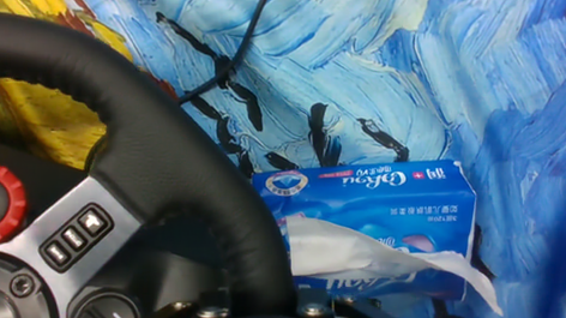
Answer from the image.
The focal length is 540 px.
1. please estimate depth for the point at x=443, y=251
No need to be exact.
Approx. 353 millimeters
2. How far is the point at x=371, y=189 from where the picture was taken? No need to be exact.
Approx. 342 millimeters
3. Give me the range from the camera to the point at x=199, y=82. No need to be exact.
Approx. 334 millimeters
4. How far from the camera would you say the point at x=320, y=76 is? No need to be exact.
Approx. 331 millimeters
